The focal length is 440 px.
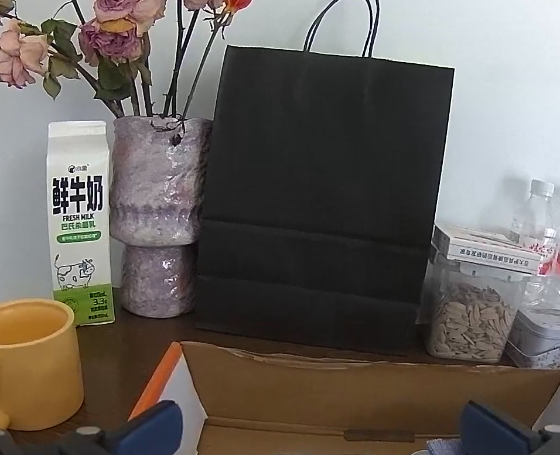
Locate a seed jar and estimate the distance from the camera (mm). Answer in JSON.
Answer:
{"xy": [471, 315], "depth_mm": 453}

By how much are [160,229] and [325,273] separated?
192mm

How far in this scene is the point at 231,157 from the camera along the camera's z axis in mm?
476

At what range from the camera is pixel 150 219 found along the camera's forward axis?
48.1 centimetres

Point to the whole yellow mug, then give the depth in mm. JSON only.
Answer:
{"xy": [23, 365], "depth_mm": 267}

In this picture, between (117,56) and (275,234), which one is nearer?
(117,56)

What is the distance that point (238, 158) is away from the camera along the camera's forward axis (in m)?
0.476

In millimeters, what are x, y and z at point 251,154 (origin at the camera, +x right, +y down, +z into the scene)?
(-31, -80, 474)

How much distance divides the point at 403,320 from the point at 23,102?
0.660 metres

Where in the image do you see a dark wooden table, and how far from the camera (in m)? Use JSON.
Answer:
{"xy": [102, 373], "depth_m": 0.378}

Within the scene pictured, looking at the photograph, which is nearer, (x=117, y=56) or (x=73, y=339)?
(x=73, y=339)

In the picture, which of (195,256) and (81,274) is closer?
(81,274)

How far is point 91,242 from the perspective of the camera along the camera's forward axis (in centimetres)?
46.1

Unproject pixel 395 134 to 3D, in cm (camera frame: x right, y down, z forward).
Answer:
(11.9, -10.0, 44.5)

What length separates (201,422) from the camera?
30.5 cm

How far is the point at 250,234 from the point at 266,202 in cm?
3.9

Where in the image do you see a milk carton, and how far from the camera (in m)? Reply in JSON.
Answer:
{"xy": [80, 221], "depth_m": 0.451}

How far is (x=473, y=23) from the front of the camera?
1.668ft

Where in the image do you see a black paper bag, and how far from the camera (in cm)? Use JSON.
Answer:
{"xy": [325, 192], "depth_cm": 46.7}

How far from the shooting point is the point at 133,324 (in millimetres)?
494

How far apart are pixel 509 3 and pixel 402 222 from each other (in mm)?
368

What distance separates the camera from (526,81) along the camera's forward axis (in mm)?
511

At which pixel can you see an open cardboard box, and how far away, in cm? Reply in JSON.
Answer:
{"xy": [372, 373], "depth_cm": 30.5}
